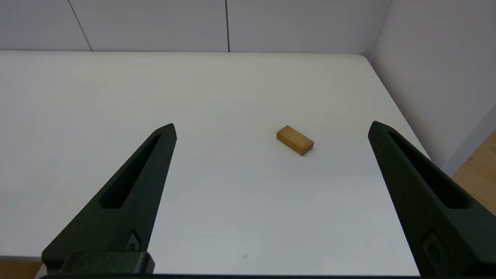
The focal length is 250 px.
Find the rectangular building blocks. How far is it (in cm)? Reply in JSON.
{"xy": [295, 140], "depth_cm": 39.4}
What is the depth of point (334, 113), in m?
0.47
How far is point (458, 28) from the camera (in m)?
0.38
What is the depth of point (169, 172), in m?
0.37
